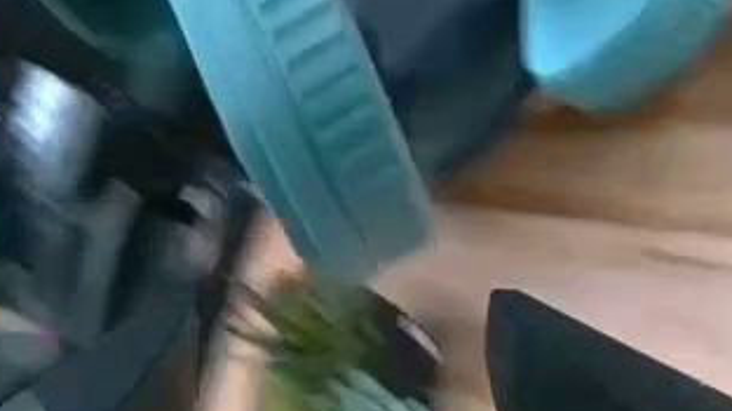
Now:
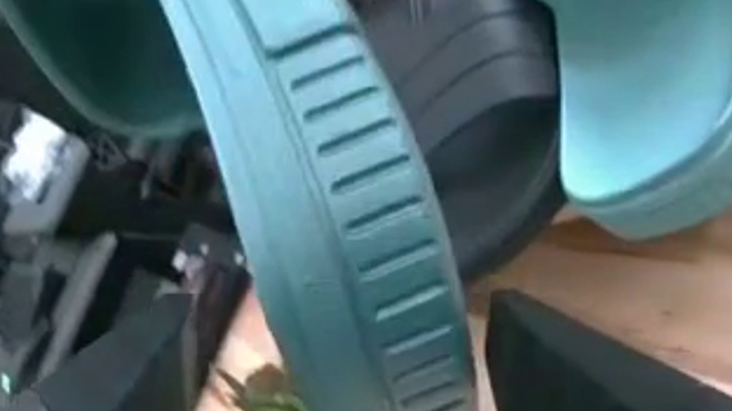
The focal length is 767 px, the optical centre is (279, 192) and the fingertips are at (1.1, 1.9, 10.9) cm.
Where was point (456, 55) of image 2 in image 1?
out of view
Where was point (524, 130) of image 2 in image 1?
[491, 23]
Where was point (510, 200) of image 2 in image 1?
[485, 94]
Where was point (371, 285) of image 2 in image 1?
[329, 140]
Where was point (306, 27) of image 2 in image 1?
out of view
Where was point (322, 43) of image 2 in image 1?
out of view
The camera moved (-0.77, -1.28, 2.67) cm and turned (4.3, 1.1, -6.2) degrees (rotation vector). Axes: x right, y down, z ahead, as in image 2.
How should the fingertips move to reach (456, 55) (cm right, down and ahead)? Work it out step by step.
In image 1: out of view, so can't triangulate
Depth ≈ 35.0 cm
Right of the camera = (x - centre x) * depth / focal length = (456 - 279) * 35.0 / 767 = 8.1 cm
Down from the camera = (y - centre y) * depth / focal length = (55 - 192) * 35.0 / 767 = -6.3 cm
From the fingertips = (right, down, depth) - fingertips = (8.1, -6.3, 35.0) - (1.1, 1.9, 10.9) = (7.0, -8.2, 24.1) cm
Would the fingertips close on that exact spot? no
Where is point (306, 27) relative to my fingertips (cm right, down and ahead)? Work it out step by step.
In image 1: out of view, so can't triangulate
Depth ≈ 11.7 cm
Right of the camera = (x - centre x) * depth / focal length = (306 - 279) * 11.7 / 767 = 0.4 cm
Down from the camera = (y - centre y) * depth / focal length = (27 - 192) * 11.7 / 767 = -2.5 cm
From the fingertips = (right, down, depth) - fingertips = (0.4, -2.5, 11.7) - (1.1, 1.9, 10.9) = (-0.7, -4.4, 0.8) cm
Would the fingertips close on that exact spot? no
